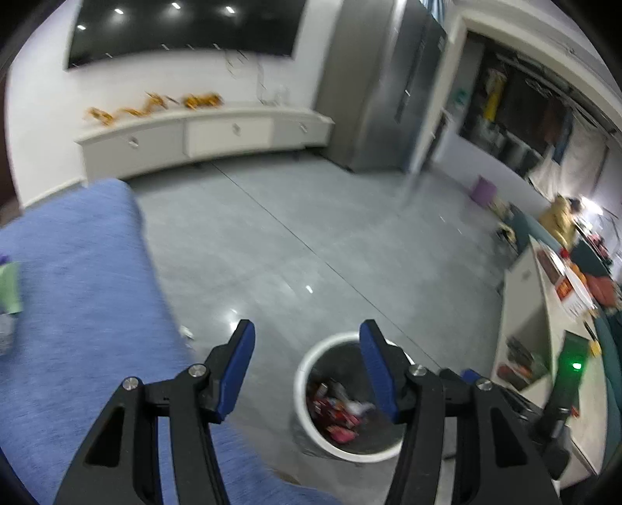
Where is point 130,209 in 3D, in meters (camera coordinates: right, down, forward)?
(-0.242, -0.072, 0.257)

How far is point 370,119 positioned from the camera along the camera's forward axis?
155.3 centimetres

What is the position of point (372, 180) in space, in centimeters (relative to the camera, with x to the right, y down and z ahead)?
(55.4, -68.5, 188.9)

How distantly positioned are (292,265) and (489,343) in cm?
99.4

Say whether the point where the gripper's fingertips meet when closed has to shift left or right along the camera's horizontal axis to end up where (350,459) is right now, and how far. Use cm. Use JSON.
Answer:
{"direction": "right", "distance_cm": 6.4}

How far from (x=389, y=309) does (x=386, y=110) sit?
1.616 meters

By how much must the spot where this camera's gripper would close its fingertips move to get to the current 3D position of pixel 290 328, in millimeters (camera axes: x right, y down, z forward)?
(-53, 174, 592)

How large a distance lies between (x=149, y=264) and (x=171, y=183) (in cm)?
126.1

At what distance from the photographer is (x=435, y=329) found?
33.10 inches

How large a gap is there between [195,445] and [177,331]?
0.147 m

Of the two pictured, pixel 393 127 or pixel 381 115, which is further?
pixel 393 127

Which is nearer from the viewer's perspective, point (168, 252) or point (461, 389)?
point (461, 389)

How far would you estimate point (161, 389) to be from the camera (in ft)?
0.217

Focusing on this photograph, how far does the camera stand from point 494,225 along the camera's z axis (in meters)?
2.200

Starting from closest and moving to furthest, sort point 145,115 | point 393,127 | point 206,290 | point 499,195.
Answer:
1. point 206,290
2. point 145,115
3. point 393,127
4. point 499,195

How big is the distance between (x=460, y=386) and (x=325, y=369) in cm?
46.2

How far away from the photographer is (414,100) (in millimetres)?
1706

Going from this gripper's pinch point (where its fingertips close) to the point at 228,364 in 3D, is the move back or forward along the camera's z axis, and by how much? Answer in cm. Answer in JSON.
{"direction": "back", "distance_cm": 4.9}

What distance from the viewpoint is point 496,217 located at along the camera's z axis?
99.20 inches

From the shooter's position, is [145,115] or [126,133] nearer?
[126,133]

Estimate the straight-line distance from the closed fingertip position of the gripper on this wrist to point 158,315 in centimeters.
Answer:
12.7

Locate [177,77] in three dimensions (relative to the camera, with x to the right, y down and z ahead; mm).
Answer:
(-798, -1131, 969)

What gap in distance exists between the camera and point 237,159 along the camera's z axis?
160.4 centimetres

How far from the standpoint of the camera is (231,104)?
4.373ft

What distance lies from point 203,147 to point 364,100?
122.0 cm

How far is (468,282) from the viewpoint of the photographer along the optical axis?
1152mm

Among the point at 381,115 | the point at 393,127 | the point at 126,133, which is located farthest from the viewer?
the point at 393,127
